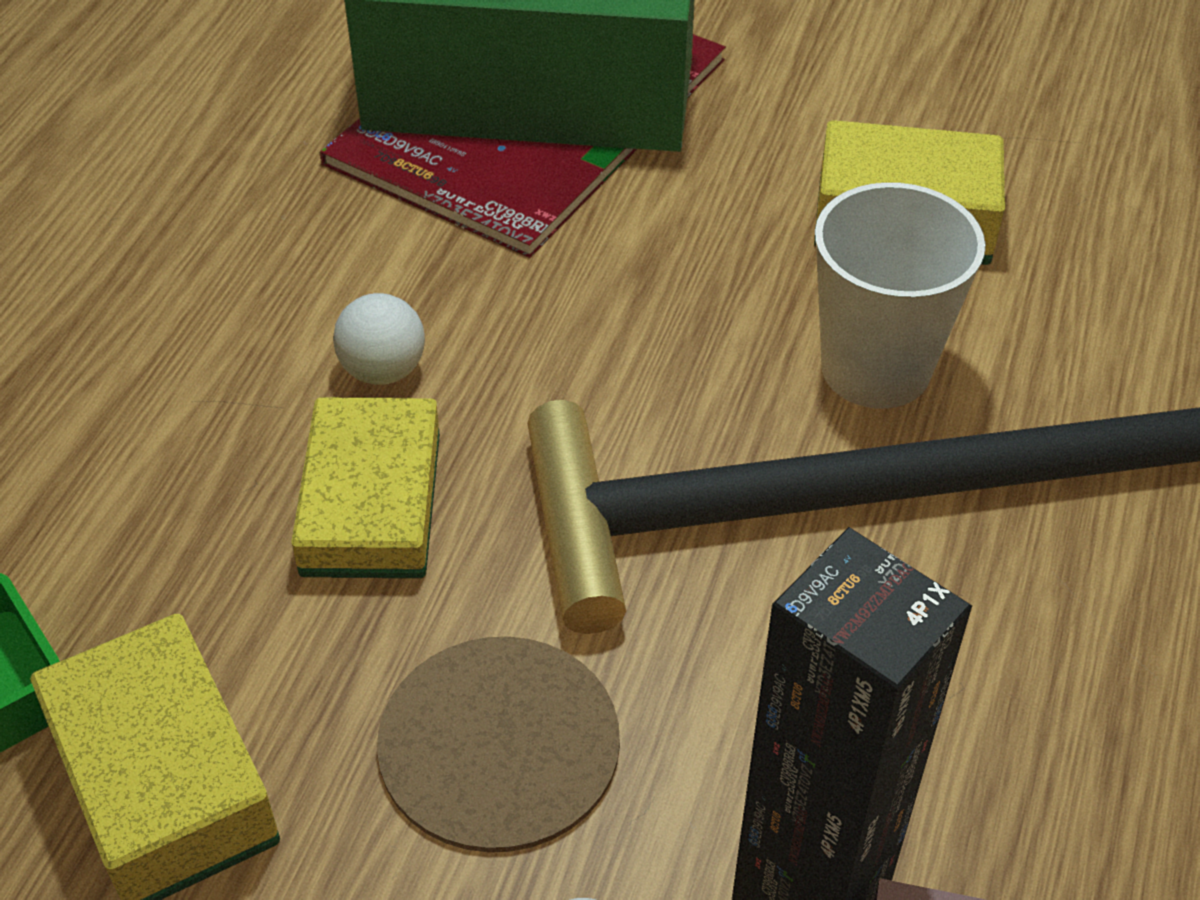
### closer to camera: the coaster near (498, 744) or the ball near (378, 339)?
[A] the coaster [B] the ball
A

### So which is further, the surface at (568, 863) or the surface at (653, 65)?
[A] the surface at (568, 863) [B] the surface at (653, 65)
B

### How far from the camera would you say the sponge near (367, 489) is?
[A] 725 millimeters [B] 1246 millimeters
A

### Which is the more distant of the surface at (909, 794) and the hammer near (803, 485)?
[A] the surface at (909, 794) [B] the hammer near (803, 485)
B

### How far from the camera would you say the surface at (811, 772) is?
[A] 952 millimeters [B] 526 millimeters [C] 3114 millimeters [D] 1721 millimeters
B

